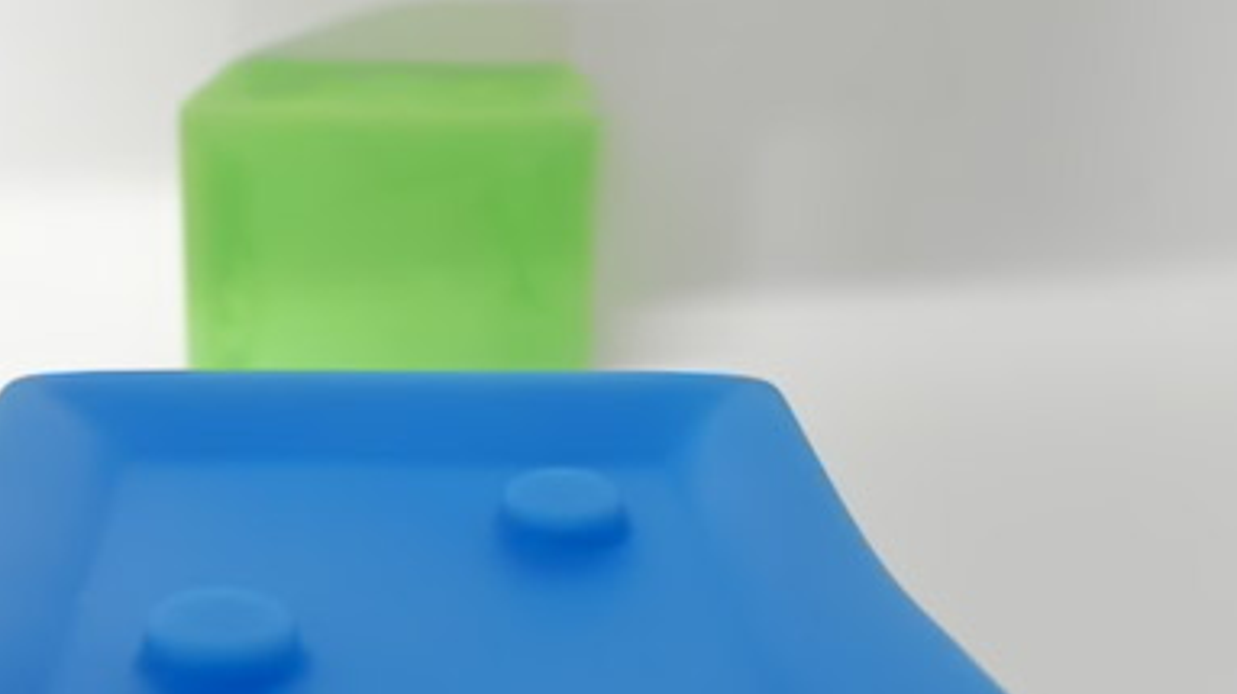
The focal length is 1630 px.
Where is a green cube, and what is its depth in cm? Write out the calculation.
Location: (389, 214)
Edge pixels: (184, 212), (588, 217)
Size in the image = sqrt((588 - 184)**2 + (217 - 212)**2) = 404 px
Physical size ~ 5.2 cm
Depth = focal length * physical size / size in the image = 1630 * 5.2 / 404 = 21.0 cm
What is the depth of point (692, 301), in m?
0.266
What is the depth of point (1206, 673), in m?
0.284
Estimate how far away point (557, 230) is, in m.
0.212
